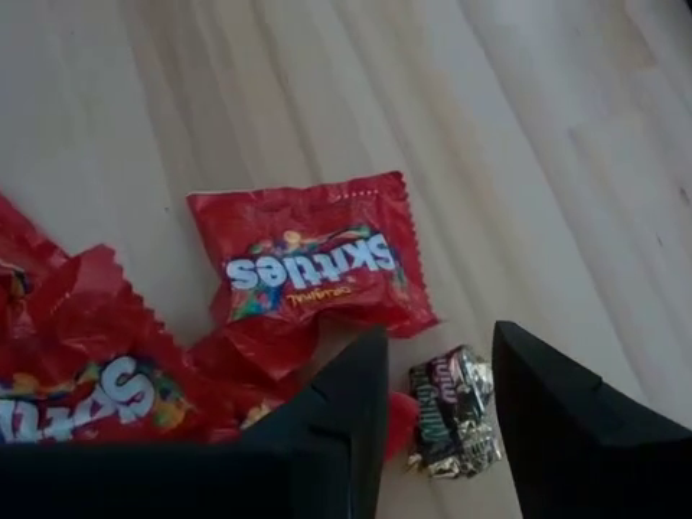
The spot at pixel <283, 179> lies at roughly 18 cm from the camera.
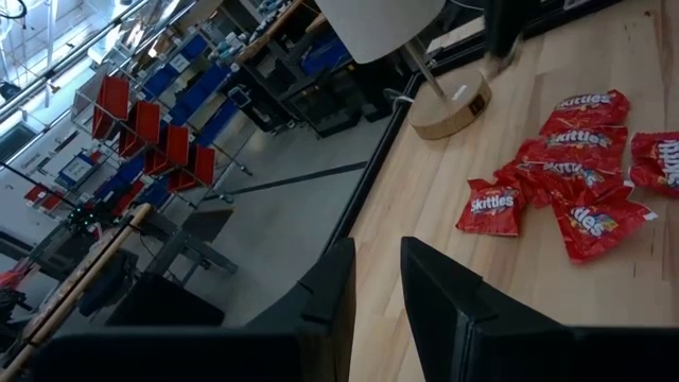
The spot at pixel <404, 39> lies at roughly 46 cm from the camera.
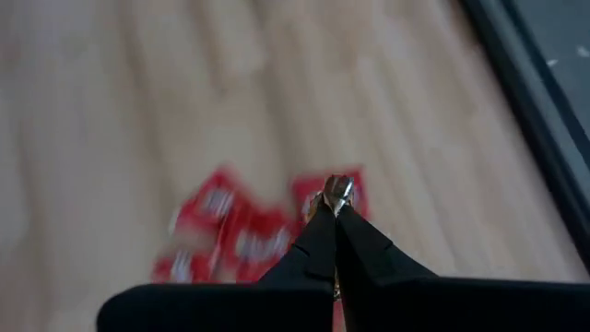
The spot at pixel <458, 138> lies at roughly 33 cm from the camera.
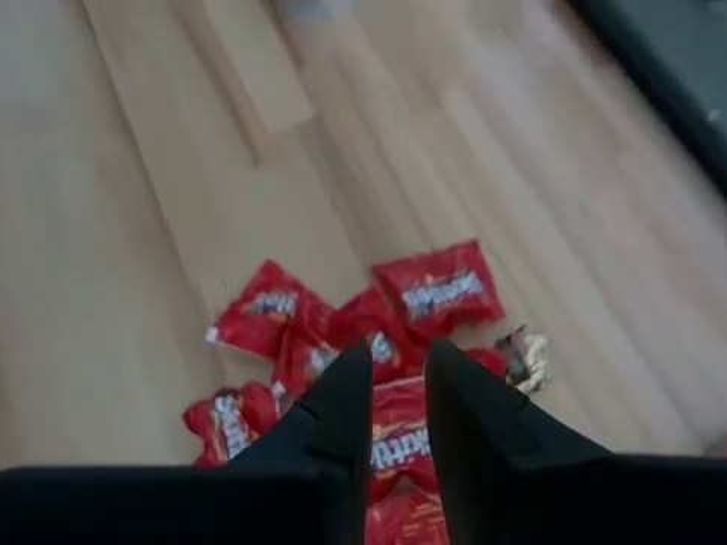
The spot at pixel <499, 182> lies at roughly 37 cm from the camera.
